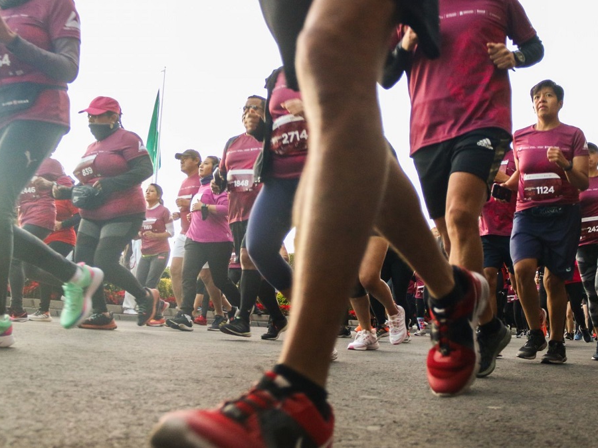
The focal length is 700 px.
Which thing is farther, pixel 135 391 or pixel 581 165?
pixel 581 165

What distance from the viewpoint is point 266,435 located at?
3.85 ft

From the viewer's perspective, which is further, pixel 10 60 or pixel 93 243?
pixel 93 243

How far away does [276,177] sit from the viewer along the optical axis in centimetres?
466

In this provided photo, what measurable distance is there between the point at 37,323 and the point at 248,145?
9.18 feet

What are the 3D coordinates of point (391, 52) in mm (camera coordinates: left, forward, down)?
(-490, 3739, -913)

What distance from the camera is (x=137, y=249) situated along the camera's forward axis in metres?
15.9

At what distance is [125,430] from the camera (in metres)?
1.66

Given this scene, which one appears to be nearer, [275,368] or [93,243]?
[275,368]

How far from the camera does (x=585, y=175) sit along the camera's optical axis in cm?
553

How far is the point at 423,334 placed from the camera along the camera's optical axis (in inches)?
522

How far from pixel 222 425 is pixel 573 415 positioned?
162 centimetres

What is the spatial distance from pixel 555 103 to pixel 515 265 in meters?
1.50

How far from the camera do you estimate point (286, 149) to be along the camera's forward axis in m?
4.68

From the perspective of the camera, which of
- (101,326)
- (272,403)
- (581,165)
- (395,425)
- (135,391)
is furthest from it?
(101,326)

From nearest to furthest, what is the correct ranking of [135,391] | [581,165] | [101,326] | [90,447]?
1. [90,447]
2. [135,391]
3. [581,165]
4. [101,326]

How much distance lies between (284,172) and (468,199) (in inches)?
64.4

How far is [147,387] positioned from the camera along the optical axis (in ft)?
7.97

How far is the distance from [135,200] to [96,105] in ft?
3.44

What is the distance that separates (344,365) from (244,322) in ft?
9.23

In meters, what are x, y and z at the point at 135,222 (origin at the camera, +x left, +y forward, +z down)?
(1.67, 7.24, -0.01)

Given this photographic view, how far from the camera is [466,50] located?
12.2 ft

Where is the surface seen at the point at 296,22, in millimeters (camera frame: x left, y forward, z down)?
(8, 1925, -552)
